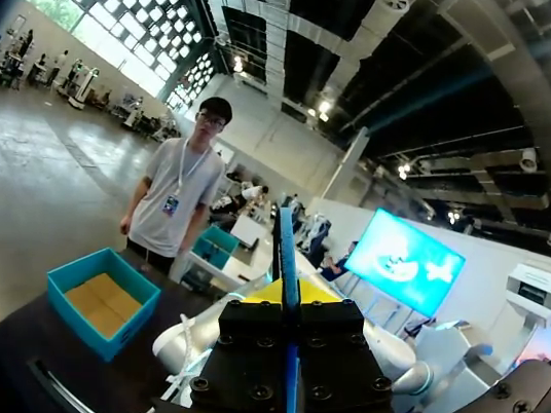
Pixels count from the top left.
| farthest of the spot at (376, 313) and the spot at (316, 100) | spot at (316, 100) |
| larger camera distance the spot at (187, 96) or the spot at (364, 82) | spot at (187, 96) |
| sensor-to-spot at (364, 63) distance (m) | 3.72 |
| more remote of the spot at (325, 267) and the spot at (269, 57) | spot at (269, 57) |
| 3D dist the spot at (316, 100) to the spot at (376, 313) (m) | 6.34 |
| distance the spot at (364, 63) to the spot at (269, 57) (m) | 2.71 |
